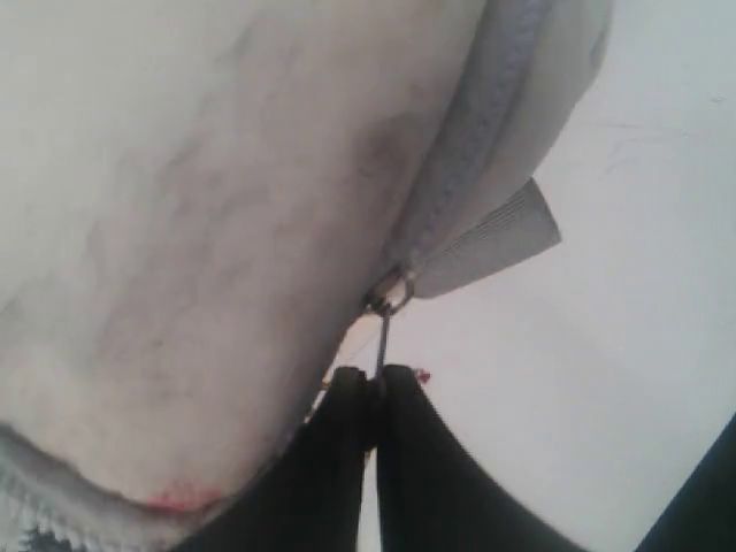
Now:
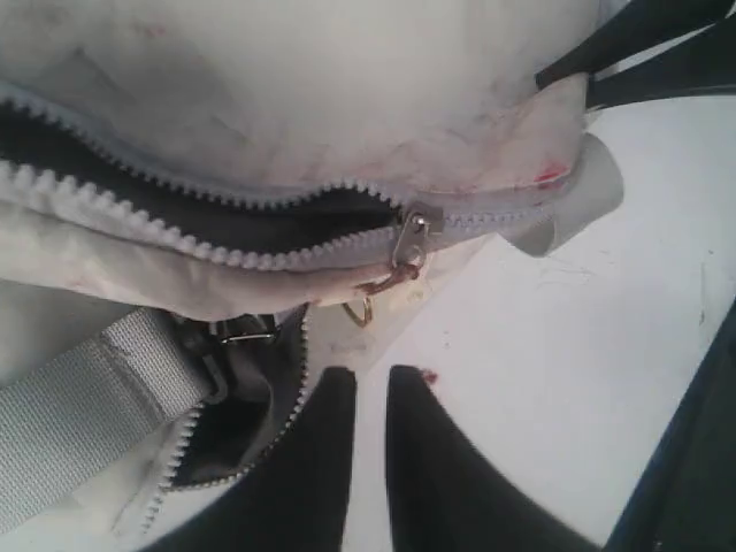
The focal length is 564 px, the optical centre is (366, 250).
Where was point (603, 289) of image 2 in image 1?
[707, 145]
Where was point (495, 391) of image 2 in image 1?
[541, 303]
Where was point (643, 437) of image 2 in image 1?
out of view
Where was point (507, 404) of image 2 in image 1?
[560, 315]
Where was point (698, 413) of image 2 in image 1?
out of view
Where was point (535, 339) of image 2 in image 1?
[598, 232]
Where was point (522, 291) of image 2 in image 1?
[577, 174]
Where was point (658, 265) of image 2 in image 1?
out of view
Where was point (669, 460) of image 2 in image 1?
out of view
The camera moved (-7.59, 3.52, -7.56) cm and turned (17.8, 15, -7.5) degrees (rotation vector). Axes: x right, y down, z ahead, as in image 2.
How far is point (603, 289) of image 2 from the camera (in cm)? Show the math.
In image 1: (707, 145)
Lens distortion: small
Without the rotation = (707, 145) rotated by (-17.8, -15, 7.5) degrees = (528, 356)
Disparity in x = 528 - 603 = -75 px
Pixels from centre = 528 - 366 = 162 px
Depth = (focal length × move right - pixels from centre × move ahead) / disparity = (564 × (-7.59) - 162 × (-7.56)) / (-75) = (-4280.76 - (-1224.72)) / (-75) = -3056.04 / (-75) = 40.7 cm
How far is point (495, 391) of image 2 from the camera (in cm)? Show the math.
In image 1: (541, 303)
Lens distortion: small
Without the rotation = (541, 303) rotated by (-17.8, -15, 7.5) degrees = (375, 499)
Disparity in x = 375 - 495 = -120 px
Pixels from centre = 375 - 366 = 9 px
Depth = (focal length × move right - pixels from centre × move ahead) / disparity = (564 × (-7.59) - 9 × (-7.56)) / (-120) = (-4280.76 - (-68.04)) / (-120) = -4212.72 / (-120) = 35.1 cm
